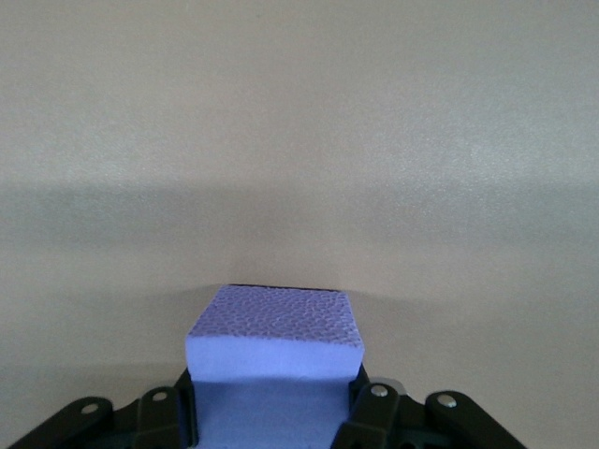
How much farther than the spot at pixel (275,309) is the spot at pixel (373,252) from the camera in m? approx. 0.036 m
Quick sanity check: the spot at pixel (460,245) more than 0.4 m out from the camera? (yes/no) no
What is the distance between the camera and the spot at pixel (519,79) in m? approx. 0.171 m
